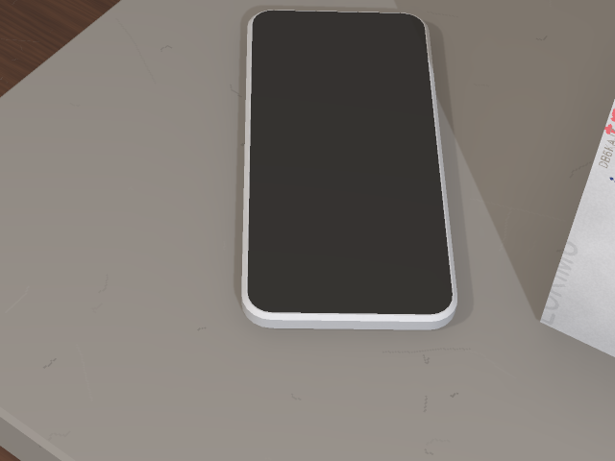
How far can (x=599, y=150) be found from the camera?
14.35 inches

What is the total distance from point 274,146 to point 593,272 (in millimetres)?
132

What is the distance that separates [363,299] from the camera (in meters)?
0.430

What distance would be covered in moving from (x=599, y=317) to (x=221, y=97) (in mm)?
173

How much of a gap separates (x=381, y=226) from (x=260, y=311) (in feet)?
0.185

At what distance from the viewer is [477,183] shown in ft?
1.557

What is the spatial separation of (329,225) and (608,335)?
4.08 inches

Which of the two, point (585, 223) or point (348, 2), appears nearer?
point (585, 223)

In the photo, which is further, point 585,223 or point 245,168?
point 245,168

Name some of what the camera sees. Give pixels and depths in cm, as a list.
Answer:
- phone (344, 175): 46.4 cm

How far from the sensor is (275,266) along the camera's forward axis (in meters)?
0.436

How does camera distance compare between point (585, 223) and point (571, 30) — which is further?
point (571, 30)

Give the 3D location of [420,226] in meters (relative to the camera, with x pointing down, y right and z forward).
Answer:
(-0.002, 0.040, 0.450)

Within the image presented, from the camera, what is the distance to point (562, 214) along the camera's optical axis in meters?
0.467

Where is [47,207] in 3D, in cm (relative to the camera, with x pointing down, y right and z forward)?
(-0.8, -9.4, 45.9)

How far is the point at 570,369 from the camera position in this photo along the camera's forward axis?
426mm

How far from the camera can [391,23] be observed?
1.690 ft

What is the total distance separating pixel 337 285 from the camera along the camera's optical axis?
43.3 centimetres
